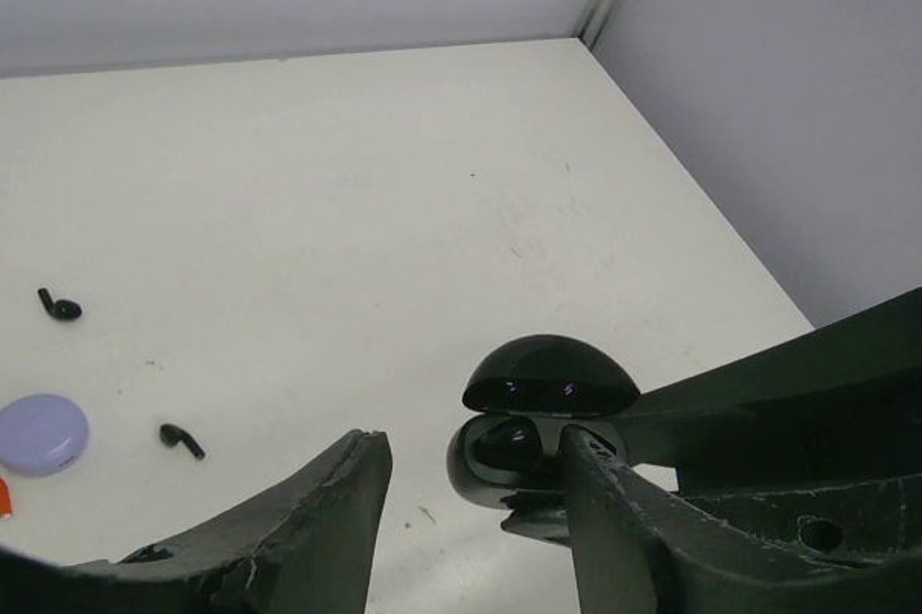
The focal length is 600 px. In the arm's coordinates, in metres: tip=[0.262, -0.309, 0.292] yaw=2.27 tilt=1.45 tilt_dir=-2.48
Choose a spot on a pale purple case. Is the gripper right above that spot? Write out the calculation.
Pale purple case: at (38, 433)
Spot straight below the gripper: (463, 453)
Error right in the image ≈ -0.186 m
Error up in the image ≈ 0.085 m
Image right, in the arm's axes = (cos(yaw), sin(yaw)) = (cos(2.27), sin(2.27)) = (-0.644, 0.765)
Image up, in the arm's axes = (-sin(yaw), cos(yaw)) = (-0.765, -0.644)
Move = error right * image right + error up * image up = -0.186 * (-0.644, 0.765) + 0.085 * (-0.765, -0.644) = (0.055, -0.197) m
Goal = tip + move = (0.262, -0.309) + (0.055, -0.197) = (0.317, -0.506) m
Length of the move = sqrt(0.055^2 + (-0.197)^2) = 0.205 m
Lined up (within 0.02 m)? 0.205 >= 0.02, so no
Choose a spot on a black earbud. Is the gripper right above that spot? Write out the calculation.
Black earbud: at (63, 310)
Spot straight below the gripper: (463, 453)
Error right in the image ≈ -0.205 m
Error up in the image ≈ 0.176 m
Image right, in the arm's axes = (cos(yaw), sin(yaw)) = (cos(2.27), sin(2.27)) = (-0.644, 0.765)
Image up, in the arm's axes = (-sin(yaw), cos(yaw)) = (-0.765, -0.644)
Move = error right * image right + error up * image up = -0.205 * (-0.644, 0.765) + 0.176 * (-0.765, -0.644) = (-0.003, -0.270) m
Goal = tip + move = (0.262, -0.309) + (-0.003, -0.270) = (0.259, -0.579) m
Length of the move = sqrt((-0.003)^2 + (-0.270)^2) = 0.270 m
Lined up (within 0.02 m)? 0.270 >= 0.02, so no
